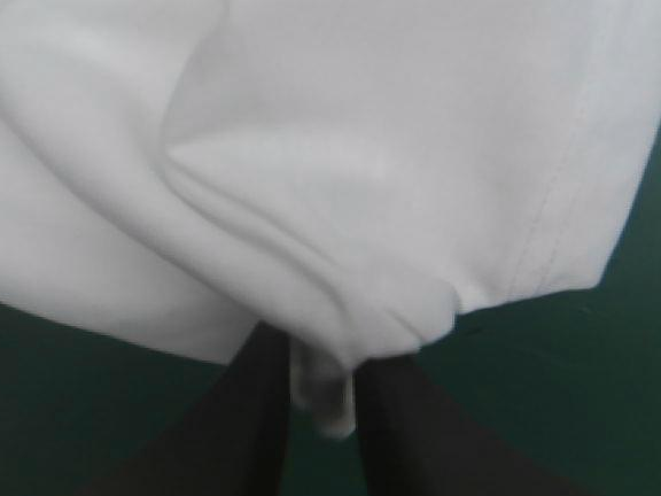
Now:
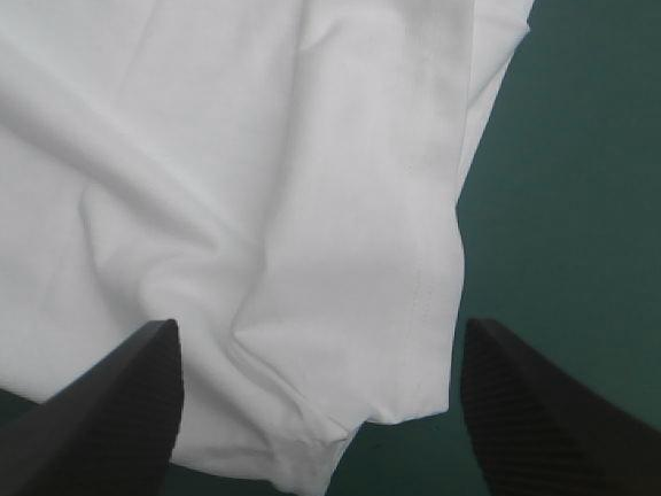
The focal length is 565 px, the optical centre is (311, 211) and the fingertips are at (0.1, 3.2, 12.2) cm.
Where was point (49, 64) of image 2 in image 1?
out of view
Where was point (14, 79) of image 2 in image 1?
out of view
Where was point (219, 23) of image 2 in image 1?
out of view
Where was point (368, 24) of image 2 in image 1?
out of view
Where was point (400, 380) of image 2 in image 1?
[519, 243]
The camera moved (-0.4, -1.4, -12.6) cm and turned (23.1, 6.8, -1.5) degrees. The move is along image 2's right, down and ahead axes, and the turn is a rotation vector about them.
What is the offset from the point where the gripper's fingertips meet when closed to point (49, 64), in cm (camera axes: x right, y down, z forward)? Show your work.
Match in image 1: out of view, so can't triangulate
Estimated depth ≈ 26.0 cm
Right of the camera ≈ -11.9 cm
Down from the camera ≈ -6.7 cm
Offset = (right, down, depth) - fingertips = (-11.9, -6.7, 26.0) - (0.1, 3.2, 12.2) = (-12.0, -9.9, 13.8) cm
Would the fingertips close on that exact spot? no
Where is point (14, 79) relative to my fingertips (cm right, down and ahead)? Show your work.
Match in image 1: out of view, so can't triangulate
Estimated depth ≈ 26.1 cm
Right of the camera ≈ -13.5 cm
Down from the camera ≈ -6.0 cm
Offset = (right, down, depth) - fingertips = (-13.5, -6.0, 26.1) - (0.1, 3.2, 12.2) = (-13.6, -9.2, 13.9) cm
Would the fingertips close on that exact spot? no
